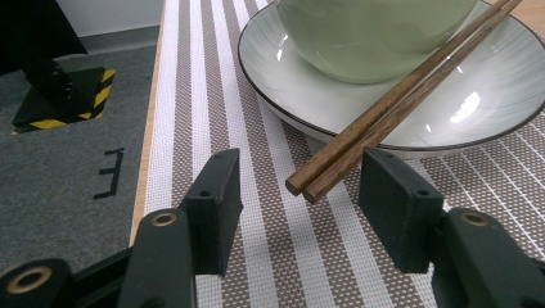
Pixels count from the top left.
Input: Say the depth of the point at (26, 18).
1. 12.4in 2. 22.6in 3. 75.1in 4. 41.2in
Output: 4
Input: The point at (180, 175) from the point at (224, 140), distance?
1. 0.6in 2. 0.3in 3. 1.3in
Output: 3
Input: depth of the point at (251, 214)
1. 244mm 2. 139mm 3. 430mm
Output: 2
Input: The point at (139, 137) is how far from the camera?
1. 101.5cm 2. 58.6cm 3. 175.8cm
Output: 1
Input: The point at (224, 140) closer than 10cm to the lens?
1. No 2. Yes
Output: 1
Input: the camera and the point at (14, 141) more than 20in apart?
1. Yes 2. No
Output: 1
